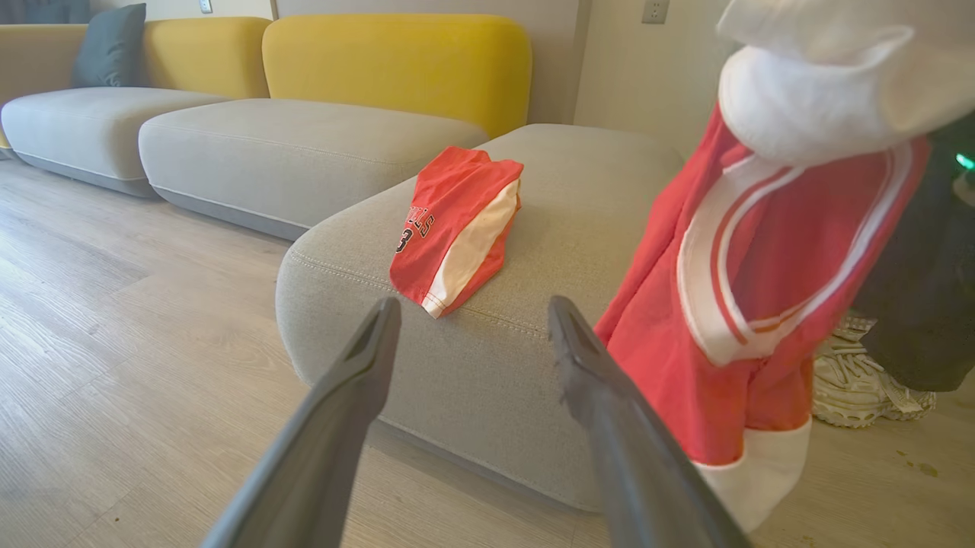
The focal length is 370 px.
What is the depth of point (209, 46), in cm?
158.4
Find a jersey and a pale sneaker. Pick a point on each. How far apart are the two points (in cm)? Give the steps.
Jersey: pixel (457, 229), depth ≈ 41.7 cm
Pale sneaker: pixel (861, 372), depth ≈ 67.5 cm
Offset in the image plane ≈ 79.2 cm
Depth offset = 67.5 − 41.7 = 25.8 cm
Total distance = √(offset in the image plane² + depth offset²) = √(79.2² + 25.8²) = 83.3 cm
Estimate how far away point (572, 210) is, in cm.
55.7
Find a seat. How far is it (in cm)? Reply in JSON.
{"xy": [586, 189], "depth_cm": 63.3}
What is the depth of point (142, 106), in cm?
131.6
